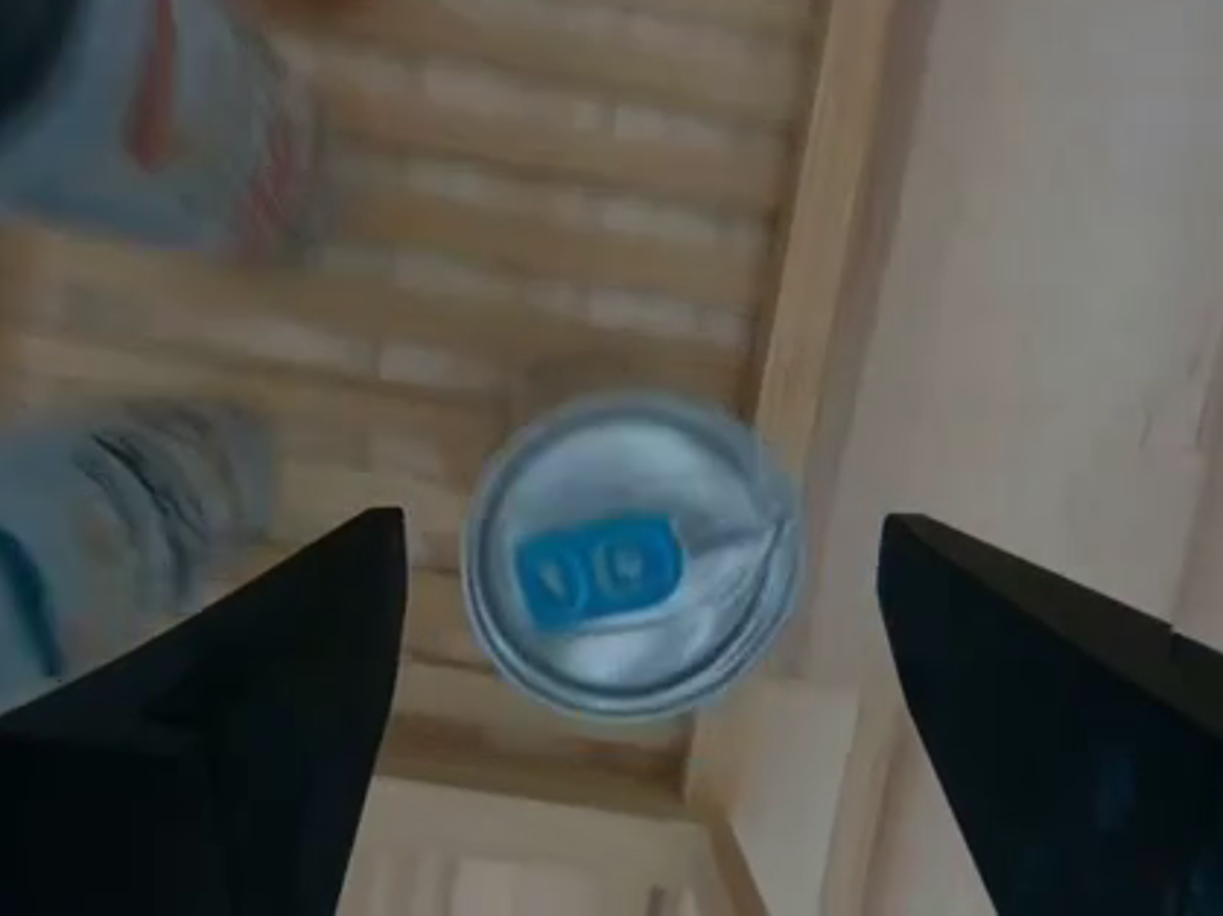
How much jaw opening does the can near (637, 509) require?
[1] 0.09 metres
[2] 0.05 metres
2
